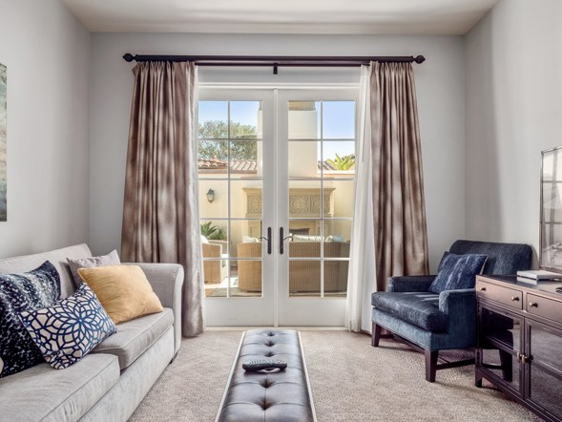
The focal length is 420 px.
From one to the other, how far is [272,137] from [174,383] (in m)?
2.44

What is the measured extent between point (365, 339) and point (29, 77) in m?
3.43

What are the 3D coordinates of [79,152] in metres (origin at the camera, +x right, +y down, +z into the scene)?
(-1.86, -0.54, 3.80)

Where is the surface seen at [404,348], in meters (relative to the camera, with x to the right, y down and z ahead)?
(1.03, 1.15, 3.47)

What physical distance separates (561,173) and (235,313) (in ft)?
9.68

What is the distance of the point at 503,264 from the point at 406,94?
6.04 feet

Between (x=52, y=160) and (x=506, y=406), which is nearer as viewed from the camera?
(x=506, y=406)

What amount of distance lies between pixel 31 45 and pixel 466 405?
12.3 ft

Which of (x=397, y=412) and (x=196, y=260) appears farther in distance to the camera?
(x=196, y=260)

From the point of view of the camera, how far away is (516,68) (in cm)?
334

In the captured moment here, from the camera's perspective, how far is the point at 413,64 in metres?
4.14

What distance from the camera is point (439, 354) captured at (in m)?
3.39

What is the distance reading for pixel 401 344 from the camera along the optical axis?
11.8 ft

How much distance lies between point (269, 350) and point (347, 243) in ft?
6.97

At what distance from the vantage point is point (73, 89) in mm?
3702

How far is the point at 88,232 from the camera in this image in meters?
4.00

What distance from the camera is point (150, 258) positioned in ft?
12.5

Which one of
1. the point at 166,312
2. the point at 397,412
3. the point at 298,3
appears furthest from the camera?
the point at 298,3

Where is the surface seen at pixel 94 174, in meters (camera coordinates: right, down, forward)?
(-1.82, -0.36, 4.03)

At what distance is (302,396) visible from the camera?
5.49ft

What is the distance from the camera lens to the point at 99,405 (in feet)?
5.96

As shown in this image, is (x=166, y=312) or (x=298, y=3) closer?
(x=166, y=312)

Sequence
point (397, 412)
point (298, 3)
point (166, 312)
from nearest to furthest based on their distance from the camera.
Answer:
point (397, 412) < point (166, 312) < point (298, 3)
